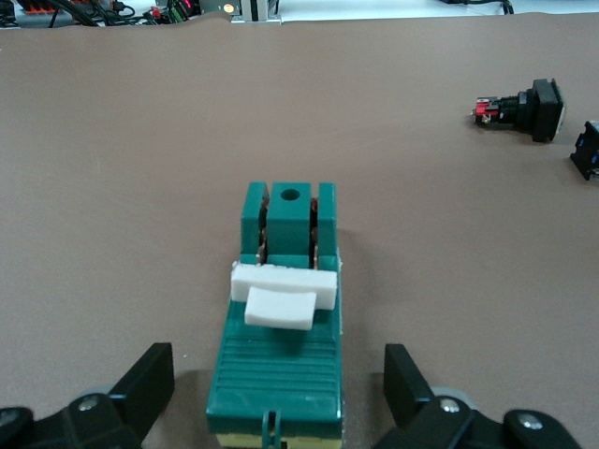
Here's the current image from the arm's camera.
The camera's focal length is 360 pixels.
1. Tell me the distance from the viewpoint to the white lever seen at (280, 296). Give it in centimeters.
12.7 cm
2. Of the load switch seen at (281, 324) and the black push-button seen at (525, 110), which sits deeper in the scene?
The black push-button
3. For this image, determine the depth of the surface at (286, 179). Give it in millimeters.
260 mm
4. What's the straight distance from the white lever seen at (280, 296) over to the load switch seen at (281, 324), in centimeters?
1.1 cm
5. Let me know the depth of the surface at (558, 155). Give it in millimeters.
276 mm
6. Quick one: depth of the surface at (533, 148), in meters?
0.285 m
